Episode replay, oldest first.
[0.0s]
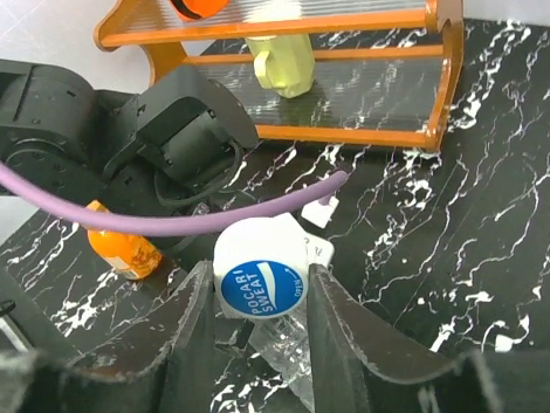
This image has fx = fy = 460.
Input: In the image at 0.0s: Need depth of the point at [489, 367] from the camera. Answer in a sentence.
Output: It's 0.033 meters away.
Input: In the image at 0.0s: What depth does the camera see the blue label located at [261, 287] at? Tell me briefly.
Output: Maybe 0.130 meters.
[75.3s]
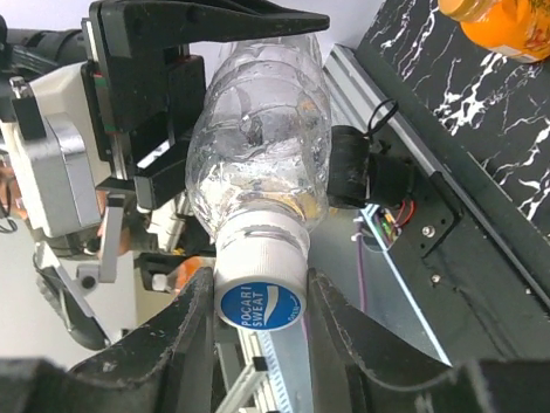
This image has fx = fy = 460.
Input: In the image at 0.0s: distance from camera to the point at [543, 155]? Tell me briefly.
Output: Roughly 0.506 meters.
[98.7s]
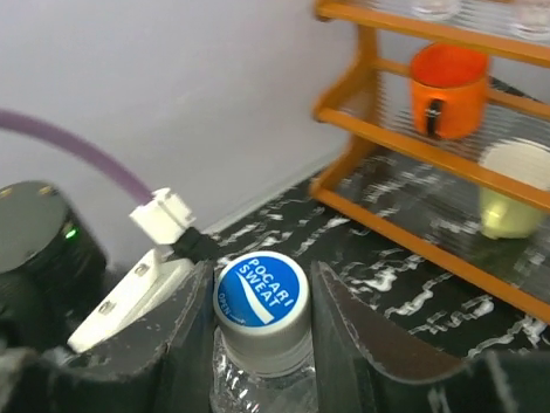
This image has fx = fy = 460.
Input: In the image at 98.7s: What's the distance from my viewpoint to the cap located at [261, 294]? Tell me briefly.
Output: Roughly 0.130 meters.
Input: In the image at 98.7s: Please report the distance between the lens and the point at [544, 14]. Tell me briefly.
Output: About 0.419 meters.
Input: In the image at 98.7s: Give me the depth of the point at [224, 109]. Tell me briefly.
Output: Somewhere near 0.703 meters.
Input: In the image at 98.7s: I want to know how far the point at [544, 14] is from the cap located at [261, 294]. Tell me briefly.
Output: Just about 0.431 meters.
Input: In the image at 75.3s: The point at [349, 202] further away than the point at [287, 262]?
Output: Yes
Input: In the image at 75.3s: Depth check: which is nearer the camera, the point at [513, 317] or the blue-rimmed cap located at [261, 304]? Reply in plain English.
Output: The blue-rimmed cap located at [261, 304], by the look of it.
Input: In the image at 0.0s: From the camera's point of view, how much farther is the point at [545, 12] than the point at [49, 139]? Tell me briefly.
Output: by 0.359 meters
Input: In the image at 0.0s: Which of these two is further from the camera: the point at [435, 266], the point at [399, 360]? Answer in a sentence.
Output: The point at [435, 266] is the more distant one.
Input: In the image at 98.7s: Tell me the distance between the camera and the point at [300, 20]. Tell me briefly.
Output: About 0.675 meters from the camera.
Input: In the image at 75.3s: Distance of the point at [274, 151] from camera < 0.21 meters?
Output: Yes
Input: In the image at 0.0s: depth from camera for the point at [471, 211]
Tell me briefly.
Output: Somewhere near 0.492 meters.
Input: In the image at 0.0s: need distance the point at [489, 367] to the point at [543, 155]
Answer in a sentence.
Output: My estimate is 0.554 meters.
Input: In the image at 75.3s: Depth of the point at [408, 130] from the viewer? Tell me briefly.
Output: Estimated at 0.596 meters.
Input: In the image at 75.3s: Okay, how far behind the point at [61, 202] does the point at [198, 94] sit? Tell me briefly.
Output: Roughly 0.102 meters.
